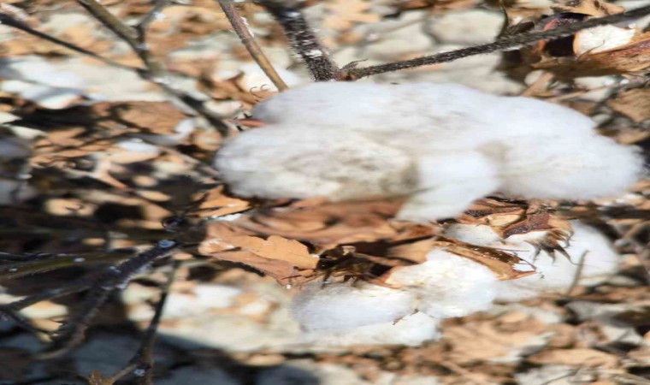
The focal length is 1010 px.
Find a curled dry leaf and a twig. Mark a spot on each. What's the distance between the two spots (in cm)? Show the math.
Curled dry leaf: pixel (331, 222), depth ≈ 23.5 cm
Twig: pixel (101, 296), depth ≈ 26.7 cm
Difference in the image plane ≈ 6.4 cm
Depth difference = 26.7 - 23.5 = 3.2 cm
Distance = sqrt(difference in the image plane^2 + depth difference^2) = sqrt(6.4^2 + 3.2^2) = 7.2 cm
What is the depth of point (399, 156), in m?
0.240
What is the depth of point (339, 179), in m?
0.238
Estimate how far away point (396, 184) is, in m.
0.236
